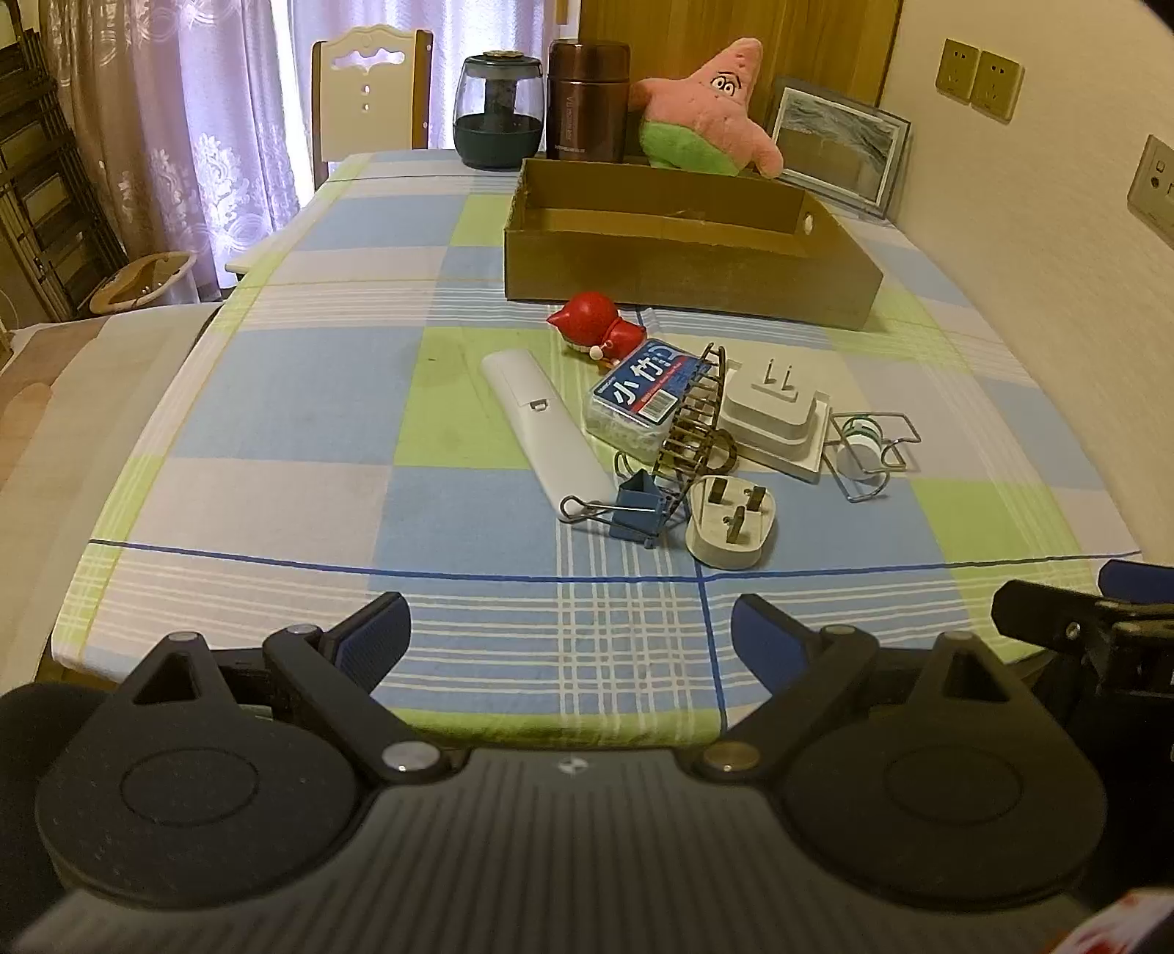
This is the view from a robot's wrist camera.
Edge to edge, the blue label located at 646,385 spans 4.7cm.
